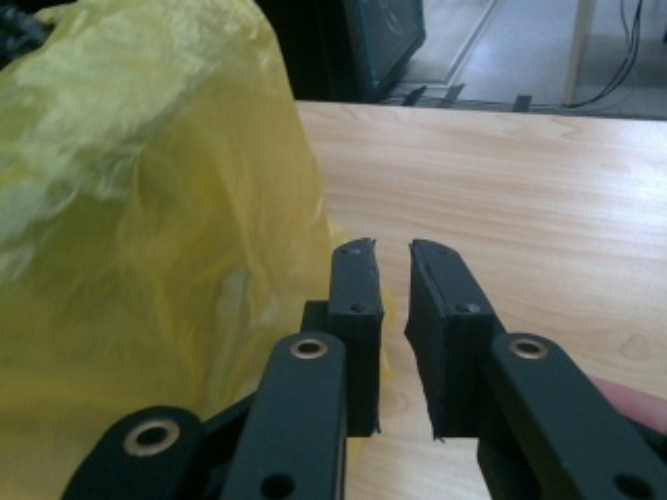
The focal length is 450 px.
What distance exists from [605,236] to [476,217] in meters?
0.073

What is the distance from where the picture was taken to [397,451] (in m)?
0.194

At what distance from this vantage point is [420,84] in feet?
5.579

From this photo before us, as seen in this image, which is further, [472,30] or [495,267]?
[472,30]

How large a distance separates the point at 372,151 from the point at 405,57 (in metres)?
1.504

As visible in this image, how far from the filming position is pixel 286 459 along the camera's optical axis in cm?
5.0

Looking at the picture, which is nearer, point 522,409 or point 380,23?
point 522,409

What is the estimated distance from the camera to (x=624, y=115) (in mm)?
1324

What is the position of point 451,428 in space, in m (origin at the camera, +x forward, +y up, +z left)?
(0.080, -0.032, -0.021)

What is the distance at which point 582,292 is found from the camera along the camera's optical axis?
0.740 feet

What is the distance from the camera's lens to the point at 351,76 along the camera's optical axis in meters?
1.368

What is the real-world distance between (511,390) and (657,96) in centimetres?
169.2

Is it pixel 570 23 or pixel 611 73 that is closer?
pixel 611 73

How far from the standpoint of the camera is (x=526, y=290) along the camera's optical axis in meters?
0.234

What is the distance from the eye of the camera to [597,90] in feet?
4.670

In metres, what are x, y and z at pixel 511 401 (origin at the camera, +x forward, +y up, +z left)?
(0.062, -0.021, -0.025)

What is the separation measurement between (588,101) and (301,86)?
915 millimetres
